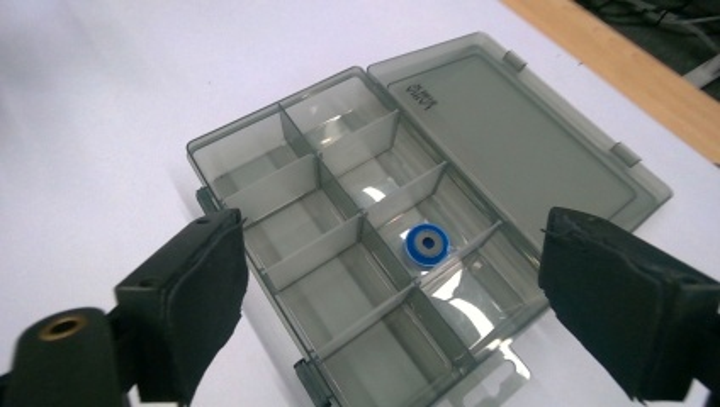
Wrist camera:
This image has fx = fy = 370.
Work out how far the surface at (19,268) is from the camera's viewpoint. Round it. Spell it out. Twenty-three centimetres.
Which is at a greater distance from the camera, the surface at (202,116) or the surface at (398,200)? The surface at (202,116).
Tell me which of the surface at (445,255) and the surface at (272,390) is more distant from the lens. The surface at (445,255).
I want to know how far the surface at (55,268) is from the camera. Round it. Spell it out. Twenty-three centimetres.
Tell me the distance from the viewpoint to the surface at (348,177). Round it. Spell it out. Twenty-seven centimetres.
